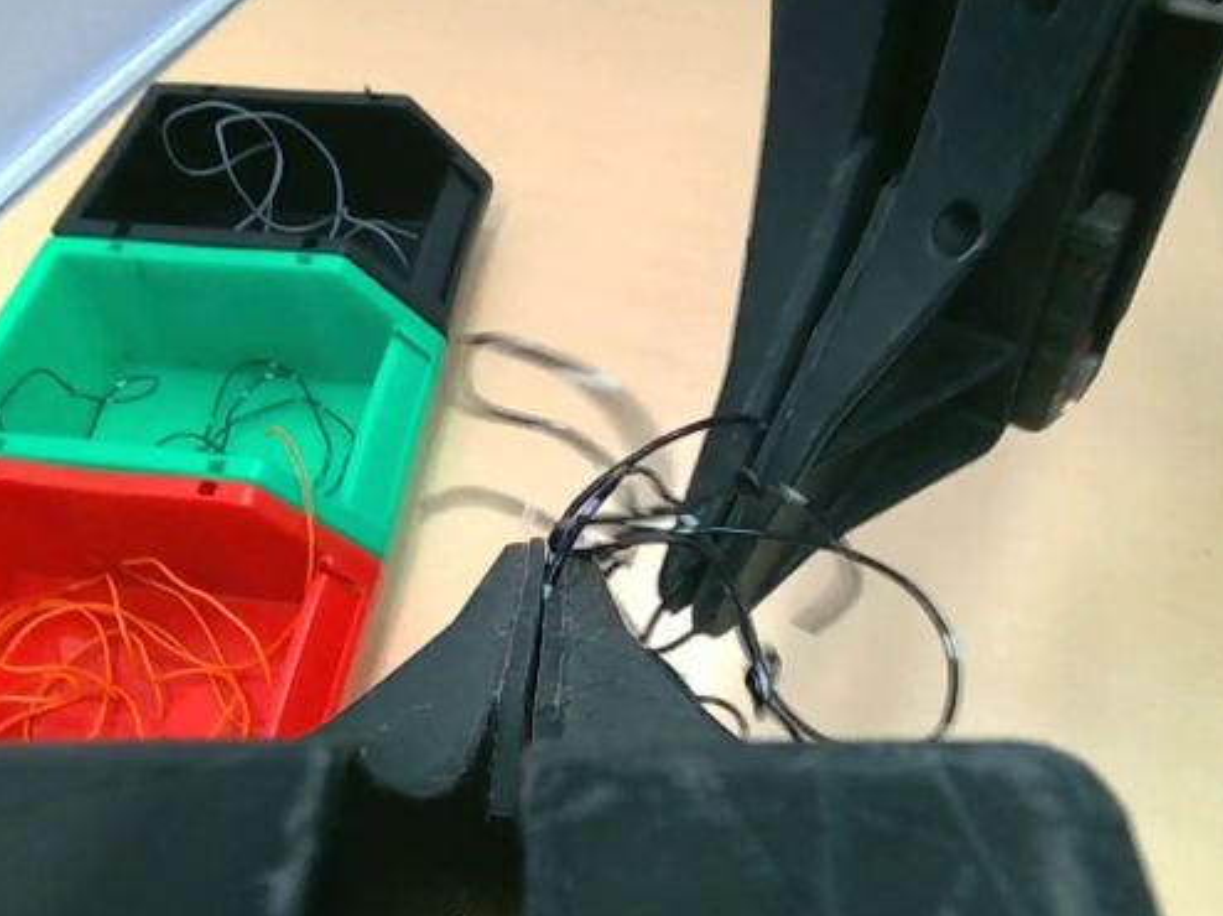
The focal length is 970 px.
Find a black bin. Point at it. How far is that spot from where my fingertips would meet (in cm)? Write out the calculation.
Where the fingertips would meet: at (550, 565), depth ≈ 14.9 cm
Black bin: at (211, 167), depth ≈ 51.8 cm
Forward = object depth − fingertip depth = 51.8 − 14.9 = 36.9 cm
Right of the fingertips ≈ -19.7 cm
Down from the fingertips ≈ -17.3 cm
Straight-line distance = √(forward² + right² + down²) = √(36.9² + (-19.7)² + (-17.3)²) = 45.3 cm
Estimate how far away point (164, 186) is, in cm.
50.7
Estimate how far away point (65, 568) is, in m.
0.407
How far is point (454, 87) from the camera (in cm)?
63.2
